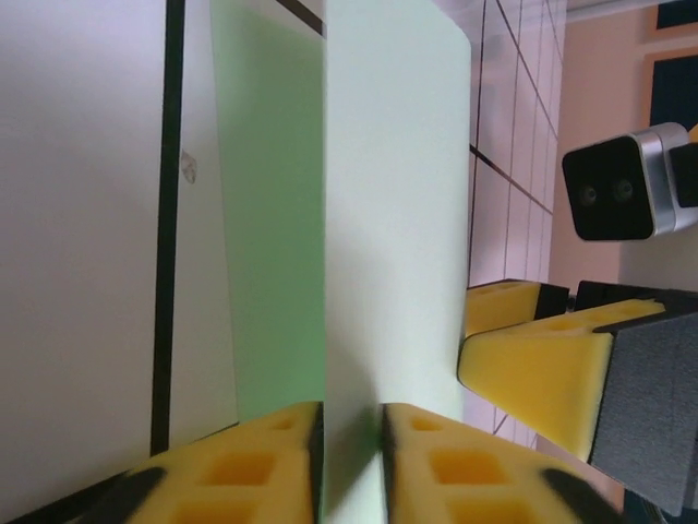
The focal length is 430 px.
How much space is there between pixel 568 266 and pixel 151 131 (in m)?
0.658

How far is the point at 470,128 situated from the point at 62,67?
0.689ft

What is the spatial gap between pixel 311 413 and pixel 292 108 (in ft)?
0.235

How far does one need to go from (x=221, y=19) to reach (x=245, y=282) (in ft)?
0.179

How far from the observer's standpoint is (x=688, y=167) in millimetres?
150

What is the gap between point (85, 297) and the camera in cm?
6.7

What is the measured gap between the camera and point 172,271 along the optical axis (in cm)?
8.0

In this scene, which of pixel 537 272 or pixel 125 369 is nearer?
pixel 125 369

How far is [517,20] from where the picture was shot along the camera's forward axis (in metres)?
0.321

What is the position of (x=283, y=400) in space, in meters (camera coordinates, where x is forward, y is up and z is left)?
(0.111, -0.035, 0.016)

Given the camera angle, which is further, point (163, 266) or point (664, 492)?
point (664, 492)

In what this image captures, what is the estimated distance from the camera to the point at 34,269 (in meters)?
0.061

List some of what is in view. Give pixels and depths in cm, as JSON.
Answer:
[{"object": "table", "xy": [76, 218], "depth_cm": 6.5}]

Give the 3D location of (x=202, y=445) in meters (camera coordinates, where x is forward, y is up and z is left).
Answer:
(0.072, -0.030, 0.024)

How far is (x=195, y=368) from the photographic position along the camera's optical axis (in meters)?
0.086

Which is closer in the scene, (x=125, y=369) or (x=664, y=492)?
(x=125, y=369)

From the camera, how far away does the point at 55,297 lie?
0.063m

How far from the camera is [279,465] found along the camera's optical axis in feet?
0.220
